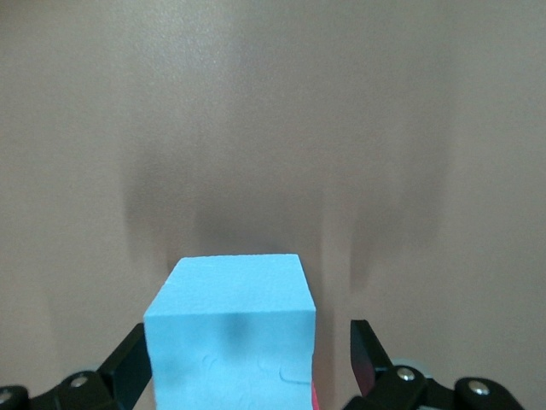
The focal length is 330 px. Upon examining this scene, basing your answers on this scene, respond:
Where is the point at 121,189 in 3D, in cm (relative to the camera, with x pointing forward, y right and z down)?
(16.3, -7.6, -0.9)

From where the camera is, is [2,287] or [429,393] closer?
[429,393]

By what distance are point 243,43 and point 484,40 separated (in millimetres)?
116

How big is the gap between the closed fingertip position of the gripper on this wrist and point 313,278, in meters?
0.040

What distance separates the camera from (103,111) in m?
0.156

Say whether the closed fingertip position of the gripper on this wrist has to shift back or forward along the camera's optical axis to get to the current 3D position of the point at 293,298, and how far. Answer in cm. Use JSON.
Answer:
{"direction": "back", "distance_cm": 4.2}

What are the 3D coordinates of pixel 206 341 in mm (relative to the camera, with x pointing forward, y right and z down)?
(113, -24, 47)

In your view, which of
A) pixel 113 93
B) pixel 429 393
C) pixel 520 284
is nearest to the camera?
pixel 429 393

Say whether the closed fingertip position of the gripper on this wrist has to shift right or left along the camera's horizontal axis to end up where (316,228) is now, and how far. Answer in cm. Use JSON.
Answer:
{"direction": "right", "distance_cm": 3.2}

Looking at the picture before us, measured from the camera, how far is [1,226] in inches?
6.43

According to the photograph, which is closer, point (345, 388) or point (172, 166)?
point (172, 166)

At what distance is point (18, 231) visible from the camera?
0.164 meters

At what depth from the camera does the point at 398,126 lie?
0.164 meters

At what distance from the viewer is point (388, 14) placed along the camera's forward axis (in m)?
0.154

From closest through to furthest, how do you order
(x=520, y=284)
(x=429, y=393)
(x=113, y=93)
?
(x=429, y=393), (x=113, y=93), (x=520, y=284)

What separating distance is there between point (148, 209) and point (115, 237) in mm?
22

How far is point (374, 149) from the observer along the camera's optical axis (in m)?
0.165

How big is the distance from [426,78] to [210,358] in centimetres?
15.7

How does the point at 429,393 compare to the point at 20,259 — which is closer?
the point at 429,393

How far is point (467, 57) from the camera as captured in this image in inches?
6.25

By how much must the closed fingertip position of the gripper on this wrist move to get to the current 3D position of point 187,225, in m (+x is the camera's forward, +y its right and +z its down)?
(0.004, -0.034, -0.050)

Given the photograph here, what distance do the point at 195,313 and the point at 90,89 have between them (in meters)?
0.117

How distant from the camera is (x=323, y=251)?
0.571ft

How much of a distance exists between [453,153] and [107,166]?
173mm

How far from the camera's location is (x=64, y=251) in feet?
0.547

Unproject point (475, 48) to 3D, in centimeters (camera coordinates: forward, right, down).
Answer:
(15.8, 9.7, -7.6)

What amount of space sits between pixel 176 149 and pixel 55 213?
6.9cm
